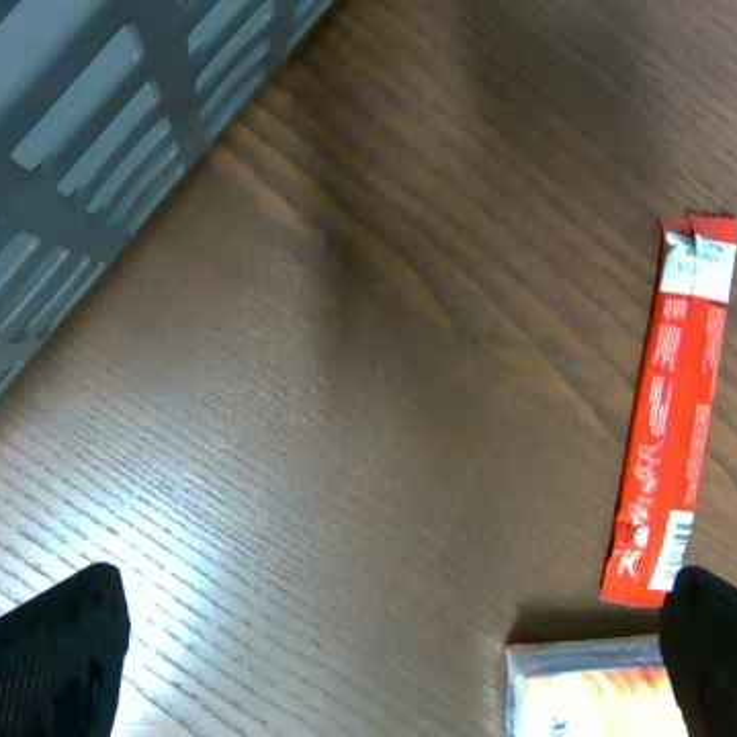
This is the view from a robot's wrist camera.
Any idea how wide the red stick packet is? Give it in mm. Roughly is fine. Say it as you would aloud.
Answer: Twenty-nine millimetres
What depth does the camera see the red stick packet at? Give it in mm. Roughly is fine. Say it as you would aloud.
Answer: Two hundred sixty-one millimetres
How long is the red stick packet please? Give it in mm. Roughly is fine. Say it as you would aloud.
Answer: One hundred fifty-seven millimetres
